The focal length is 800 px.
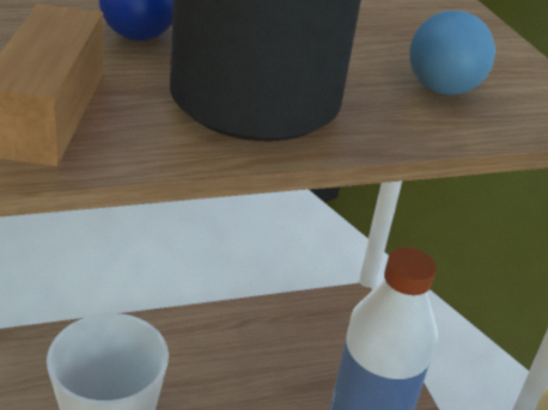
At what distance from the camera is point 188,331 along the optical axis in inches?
26.57

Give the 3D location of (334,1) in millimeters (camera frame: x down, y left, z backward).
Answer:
(-83, -25, -326)

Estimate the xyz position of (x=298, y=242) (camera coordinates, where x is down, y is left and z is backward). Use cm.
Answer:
(3.7, -2.5, -80.2)

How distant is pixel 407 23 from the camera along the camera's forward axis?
1.602 feet

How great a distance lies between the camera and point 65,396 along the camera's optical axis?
511mm

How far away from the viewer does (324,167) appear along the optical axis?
35.1cm

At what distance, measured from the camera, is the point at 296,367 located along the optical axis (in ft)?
2.156

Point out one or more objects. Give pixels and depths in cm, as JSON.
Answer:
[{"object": "block", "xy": [41, 85], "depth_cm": 31.6}, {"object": "bottle", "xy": [382, 368], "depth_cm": 51.3}, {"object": "cup", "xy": [108, 373], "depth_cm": 58.9}]

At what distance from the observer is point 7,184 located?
316mm

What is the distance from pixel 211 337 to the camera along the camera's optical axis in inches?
26.48

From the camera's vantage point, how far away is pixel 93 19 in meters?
0.370
